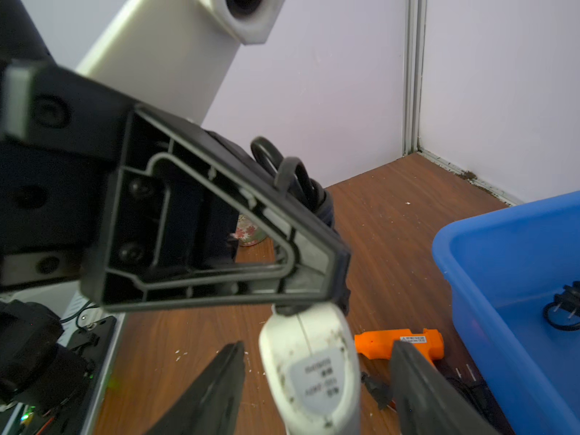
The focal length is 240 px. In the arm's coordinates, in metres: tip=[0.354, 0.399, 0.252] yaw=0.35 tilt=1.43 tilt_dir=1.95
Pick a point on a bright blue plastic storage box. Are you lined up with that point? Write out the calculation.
Bright blue plastic storage box: at (566, 381)
Where the gripper would land if it went straight down: (320, 359)
Gap right in the picture: about 0.210 m
Gap up in the picture: about 0.064 m (measured in the arm's xy plane; from this camera angle, the point appears below the landing spot)
Picture right, in the arm's axes = (cos(yaw), sin(yaw)) = (cos(0.35), sin(0.35)) = (0.939, 0.343)
Picture up, in the arm's axes = (-sin(yaw), cos(yaw)) = (-0.343, 0.939)
Move = gap right * picture right + gap up * picture up = 0.210 * (0.939, 0.343) + 0.064 * (-0.343, 0.939) = (0.175, 0.132) m
Goal = tip + move = (0.354, 0.399) + (0.175, 0.132) = (0.529, 0.531) m
Distance to move = sqrt(0.175^2 + 0.132^2) = 0.219 m
Lined up (within 0.02 m)? 0.219 >= 0.02, so no
